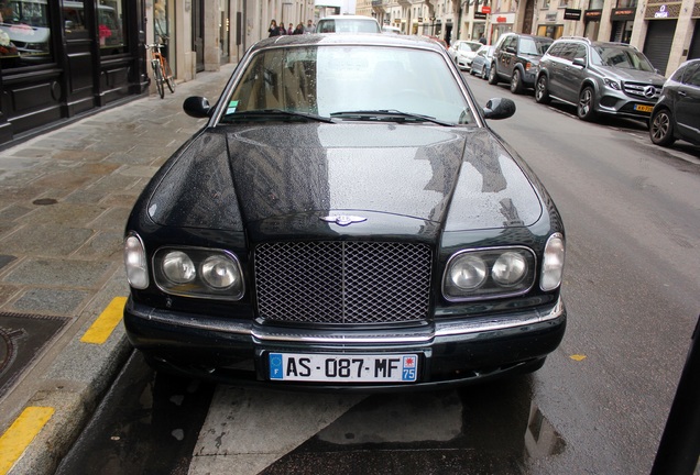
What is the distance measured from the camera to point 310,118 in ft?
11.6

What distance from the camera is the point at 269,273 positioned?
2357 mm

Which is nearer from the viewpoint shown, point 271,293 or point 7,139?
point 271,293

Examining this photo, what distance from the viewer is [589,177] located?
8.01m

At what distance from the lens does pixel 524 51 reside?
1975 centimetres

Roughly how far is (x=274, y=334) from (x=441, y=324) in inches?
26.0

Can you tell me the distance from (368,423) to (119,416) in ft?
3.74

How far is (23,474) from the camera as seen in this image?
227cm

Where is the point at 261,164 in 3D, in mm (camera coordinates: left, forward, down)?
(420, 2842, -347)

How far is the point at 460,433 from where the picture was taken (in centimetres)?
267

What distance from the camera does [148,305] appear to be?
250 centimetres

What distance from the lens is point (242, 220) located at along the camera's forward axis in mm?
2396

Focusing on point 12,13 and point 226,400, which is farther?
point 12,13

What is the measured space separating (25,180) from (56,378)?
12.7 ft

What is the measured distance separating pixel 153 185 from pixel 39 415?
1.12 meters

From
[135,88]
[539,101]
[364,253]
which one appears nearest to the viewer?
[364,253]

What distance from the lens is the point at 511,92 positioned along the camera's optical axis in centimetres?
1972

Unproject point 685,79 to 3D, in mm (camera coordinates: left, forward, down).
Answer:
(-5846, 10469, -2755)

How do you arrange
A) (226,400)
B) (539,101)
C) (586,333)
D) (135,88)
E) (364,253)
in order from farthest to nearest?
(539,101) > (135,88) > (586,333) > (226,400) > (364,253)

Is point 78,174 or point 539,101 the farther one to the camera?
point 539,101

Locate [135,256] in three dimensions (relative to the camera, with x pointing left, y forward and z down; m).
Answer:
(0.89, 2.50, 0.08)

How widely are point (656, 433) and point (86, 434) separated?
256 centimetres

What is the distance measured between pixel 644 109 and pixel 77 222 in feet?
39.2
